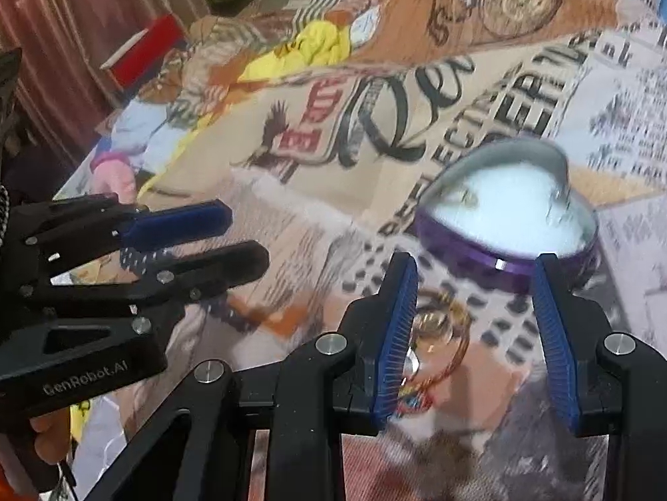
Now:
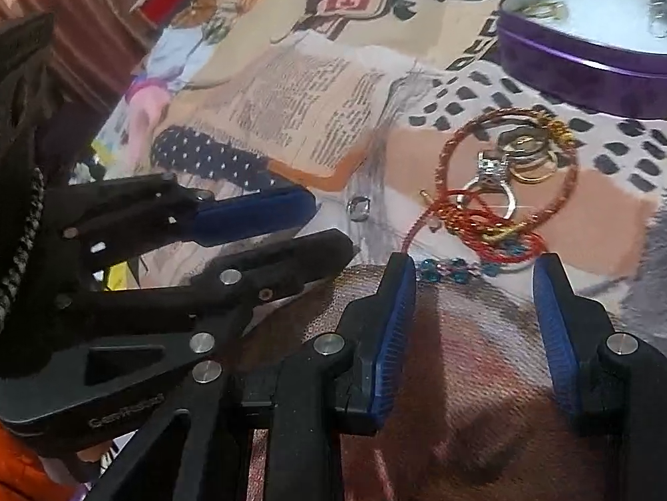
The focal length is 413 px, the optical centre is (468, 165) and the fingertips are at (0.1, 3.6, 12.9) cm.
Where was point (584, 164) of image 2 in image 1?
[473, 337]
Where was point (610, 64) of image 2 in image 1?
[504, 259]
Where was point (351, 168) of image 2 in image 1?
[295, 321]
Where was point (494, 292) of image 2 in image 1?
[398, 430]
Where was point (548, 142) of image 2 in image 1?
[447, 318]
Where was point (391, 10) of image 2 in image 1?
[336, 157]
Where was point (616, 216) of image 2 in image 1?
[491, 382]
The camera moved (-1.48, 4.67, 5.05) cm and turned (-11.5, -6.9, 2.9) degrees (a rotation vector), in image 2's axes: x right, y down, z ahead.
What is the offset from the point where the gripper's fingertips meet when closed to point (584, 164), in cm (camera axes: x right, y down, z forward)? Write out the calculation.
Match in image 1: (473, 337)
Lens distortion: too large to triangulate
Estimated depth ≈ 15.5 cm
Right of the camera ≈ 4.5 cm
Down from the camera ≈ 0.0 cm
From the fingertips = (right, down, depth) - fingertips = (4.5, 0.0, 15.5) - (0.1, 3.6, 12.9) = (4.4, -3.6, 2.6) cm
Between the fingers? no
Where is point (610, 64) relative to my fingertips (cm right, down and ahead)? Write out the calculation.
Match in image 1: (504, 259)
Lens distortion: too large to triangulate
Estimated depth ≈ 15.7 cm
Right of the camera ≈ 5.8 cm
Down from the camera ≈ -4.1 cm
From the fingertips = (right, down, depth) - fingertips = (5.8, -4.1, 15.7) - (0.1, 3.6, 12.9) = (5.7, -7.7, 2.8) cm
Between the fingers? no
